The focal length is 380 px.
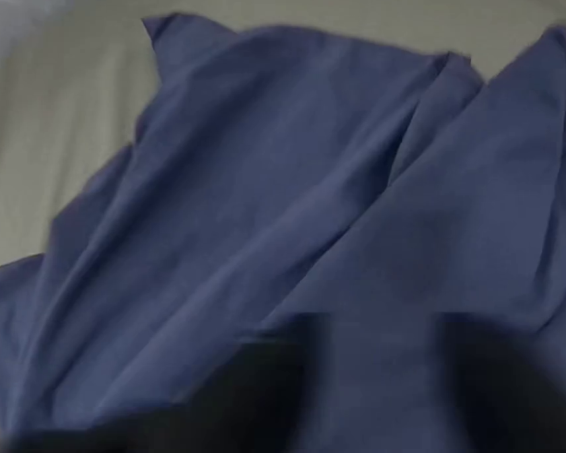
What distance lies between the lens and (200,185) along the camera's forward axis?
0.213m

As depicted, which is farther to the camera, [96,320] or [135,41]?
[135,41]

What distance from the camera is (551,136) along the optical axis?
16.5 cm

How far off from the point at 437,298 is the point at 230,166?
0.134 metres

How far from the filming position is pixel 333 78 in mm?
244

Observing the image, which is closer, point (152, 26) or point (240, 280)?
point (240, 280)

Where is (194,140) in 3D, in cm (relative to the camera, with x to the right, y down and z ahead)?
(-5.4, -4.9, 22.0)

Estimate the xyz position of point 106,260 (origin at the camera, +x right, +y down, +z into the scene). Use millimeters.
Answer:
(-99, 22, 201)

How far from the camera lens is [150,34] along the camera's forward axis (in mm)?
322

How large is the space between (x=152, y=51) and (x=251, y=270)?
0.260m

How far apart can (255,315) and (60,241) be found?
13.3 centimetres

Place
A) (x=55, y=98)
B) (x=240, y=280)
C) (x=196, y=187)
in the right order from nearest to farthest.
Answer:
(x=240, y=280)
(x=196, y=187)
(x=55, y=98)

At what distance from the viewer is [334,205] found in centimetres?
18.7

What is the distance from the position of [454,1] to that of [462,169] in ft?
0.812

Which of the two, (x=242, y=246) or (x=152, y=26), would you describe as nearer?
(x=242, y=246)

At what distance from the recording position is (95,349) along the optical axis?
0.597ft

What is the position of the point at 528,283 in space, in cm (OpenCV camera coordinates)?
(10.9, 3.1, 14.6)

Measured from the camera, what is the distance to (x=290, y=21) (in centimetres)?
31.6

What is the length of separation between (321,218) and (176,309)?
0.086 meters

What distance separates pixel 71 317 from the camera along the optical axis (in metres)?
0.189

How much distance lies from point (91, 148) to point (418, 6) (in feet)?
1.051

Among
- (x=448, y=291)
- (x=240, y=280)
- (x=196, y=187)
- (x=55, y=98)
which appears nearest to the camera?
(x=448, y=291)

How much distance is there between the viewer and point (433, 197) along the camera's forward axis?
17.1 centimetres
